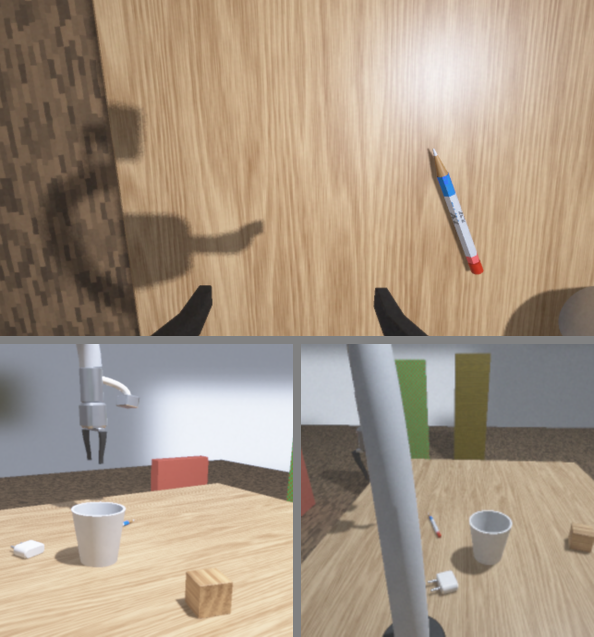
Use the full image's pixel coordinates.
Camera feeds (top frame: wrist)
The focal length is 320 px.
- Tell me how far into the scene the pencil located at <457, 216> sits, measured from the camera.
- The depth is 9.2 in.
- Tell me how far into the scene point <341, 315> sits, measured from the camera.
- The depth is 10.2 in.
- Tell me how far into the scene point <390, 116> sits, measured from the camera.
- The depth is 8.9 in.
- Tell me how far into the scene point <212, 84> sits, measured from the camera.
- The depth is 8.7 in.
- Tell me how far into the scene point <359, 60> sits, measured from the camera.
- The depth is 8.6 in.
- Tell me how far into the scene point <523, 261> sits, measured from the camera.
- The depth is 9.9 in.
